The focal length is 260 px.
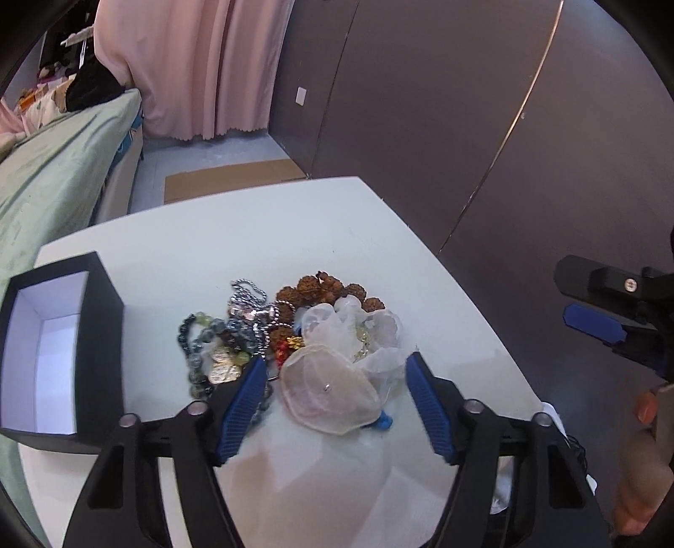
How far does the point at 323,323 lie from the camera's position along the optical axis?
151 millimetres

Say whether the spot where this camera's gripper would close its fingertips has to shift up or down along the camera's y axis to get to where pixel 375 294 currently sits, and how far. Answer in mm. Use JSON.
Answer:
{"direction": "up", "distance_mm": 30}

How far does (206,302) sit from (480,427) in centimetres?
18.5

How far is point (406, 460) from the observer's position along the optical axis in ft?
0.45

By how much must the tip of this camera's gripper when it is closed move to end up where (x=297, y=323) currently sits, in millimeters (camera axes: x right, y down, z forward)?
(-26, -12, 43)

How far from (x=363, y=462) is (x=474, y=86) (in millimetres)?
716

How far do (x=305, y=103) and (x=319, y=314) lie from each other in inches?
50.12

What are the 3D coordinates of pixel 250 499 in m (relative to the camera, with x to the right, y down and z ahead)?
(-0.048, 0.118, 0.104)

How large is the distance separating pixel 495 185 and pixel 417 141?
10.43 inches

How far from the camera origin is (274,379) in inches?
6.10

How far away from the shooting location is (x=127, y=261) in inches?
6.96

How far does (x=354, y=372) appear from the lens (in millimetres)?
116

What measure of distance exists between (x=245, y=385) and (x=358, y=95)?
97.8cm

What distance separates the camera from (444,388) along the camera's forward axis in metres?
0.08

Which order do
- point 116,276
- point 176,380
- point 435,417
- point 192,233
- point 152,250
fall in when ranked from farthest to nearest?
1. point 192,233
2. point 152,250
3. point 116,276
4. point 176,380
5. point 435,417

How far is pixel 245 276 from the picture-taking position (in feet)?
0.66

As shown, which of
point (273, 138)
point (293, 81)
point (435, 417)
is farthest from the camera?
point (273, 138)

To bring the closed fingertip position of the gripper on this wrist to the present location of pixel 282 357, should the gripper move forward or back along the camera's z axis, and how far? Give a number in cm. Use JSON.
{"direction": "forward", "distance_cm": 2.1}

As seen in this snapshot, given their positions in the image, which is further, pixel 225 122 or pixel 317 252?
pixel 225 122

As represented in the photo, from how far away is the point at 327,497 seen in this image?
114 mm

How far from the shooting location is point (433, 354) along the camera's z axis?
0.631 feet

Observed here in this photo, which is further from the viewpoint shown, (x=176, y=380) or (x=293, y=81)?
(x=293, y=81)

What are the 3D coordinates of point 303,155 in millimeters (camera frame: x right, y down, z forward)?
(-172, -674, 1185)

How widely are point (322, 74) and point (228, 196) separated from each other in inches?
40.48

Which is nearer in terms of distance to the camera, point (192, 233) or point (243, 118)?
point (192, 233)

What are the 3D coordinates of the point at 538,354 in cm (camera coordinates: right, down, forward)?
(48.0, 15.7, 46.6)

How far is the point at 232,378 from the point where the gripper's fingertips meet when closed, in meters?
0.07
